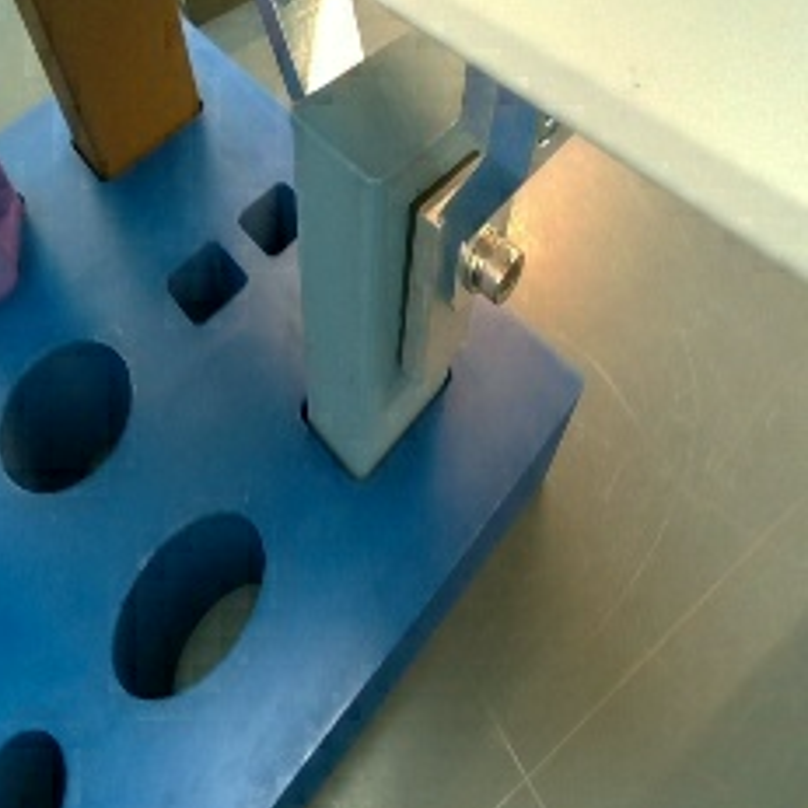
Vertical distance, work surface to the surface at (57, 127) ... 48 mm
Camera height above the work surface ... 198 mm
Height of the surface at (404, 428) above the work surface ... 52 mm
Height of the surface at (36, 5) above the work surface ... 101 mm
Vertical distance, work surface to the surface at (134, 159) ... 48 mm
